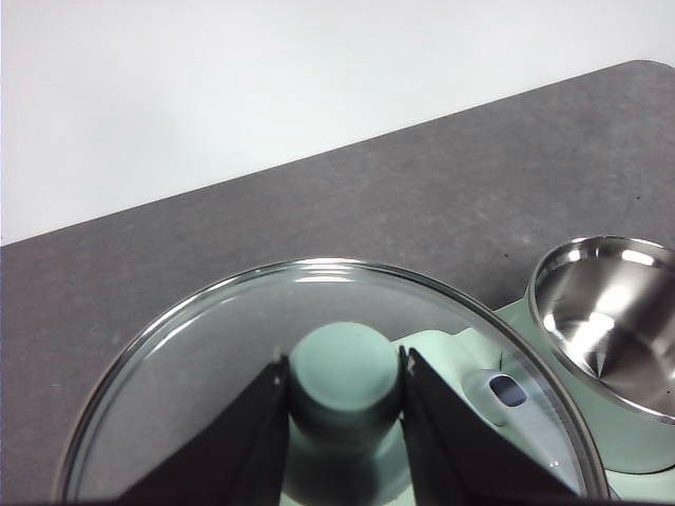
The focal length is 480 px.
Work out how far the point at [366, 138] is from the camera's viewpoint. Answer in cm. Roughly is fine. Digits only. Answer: 74
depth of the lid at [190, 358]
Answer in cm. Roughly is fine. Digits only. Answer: 17
